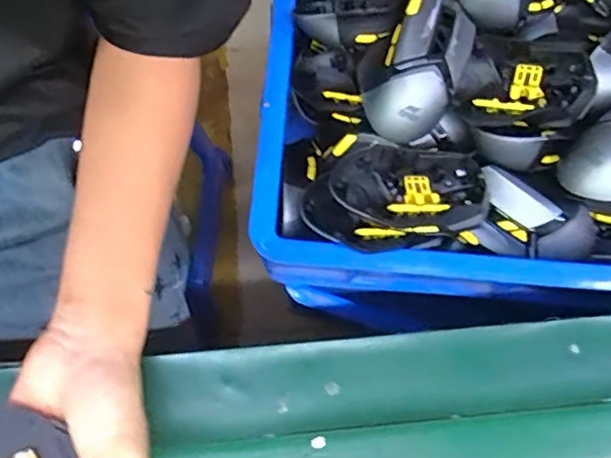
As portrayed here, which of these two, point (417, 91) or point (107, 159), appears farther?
point (417, 91)

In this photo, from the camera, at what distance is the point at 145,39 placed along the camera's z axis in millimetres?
372

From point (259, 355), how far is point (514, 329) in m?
0.16

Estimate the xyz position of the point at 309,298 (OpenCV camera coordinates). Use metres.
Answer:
(0.004, 0.067, 0.569)

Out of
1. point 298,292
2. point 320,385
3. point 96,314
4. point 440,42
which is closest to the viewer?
point 96,314

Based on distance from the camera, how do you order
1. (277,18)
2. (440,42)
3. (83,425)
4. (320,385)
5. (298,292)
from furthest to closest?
(298,292) → (277,18) → (440,42) → (320,385) → (83,425)

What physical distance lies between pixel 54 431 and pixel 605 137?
0.40 meters

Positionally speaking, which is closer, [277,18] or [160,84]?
[160,84]

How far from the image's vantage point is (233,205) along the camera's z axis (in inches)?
44.76

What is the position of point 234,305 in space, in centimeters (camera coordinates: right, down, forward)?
(-13.1, 14.0, 108.1)

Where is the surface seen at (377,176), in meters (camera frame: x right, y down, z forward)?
(0.057, -0.042, 0.460)

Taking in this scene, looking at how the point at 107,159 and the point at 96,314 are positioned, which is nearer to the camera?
the point at 96,314

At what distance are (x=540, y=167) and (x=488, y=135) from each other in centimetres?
5.6

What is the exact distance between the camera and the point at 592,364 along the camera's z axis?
1.210 feet

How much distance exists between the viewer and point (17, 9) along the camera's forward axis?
0.32m

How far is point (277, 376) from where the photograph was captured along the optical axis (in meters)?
0.35

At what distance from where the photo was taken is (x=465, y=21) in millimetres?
451

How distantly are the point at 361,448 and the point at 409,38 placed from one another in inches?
11.23

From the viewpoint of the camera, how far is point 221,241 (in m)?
1.12

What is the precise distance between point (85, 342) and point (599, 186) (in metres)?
0.35

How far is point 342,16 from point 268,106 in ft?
0.30

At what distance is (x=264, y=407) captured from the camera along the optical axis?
351mm

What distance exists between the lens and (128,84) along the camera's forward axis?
1.258 ft
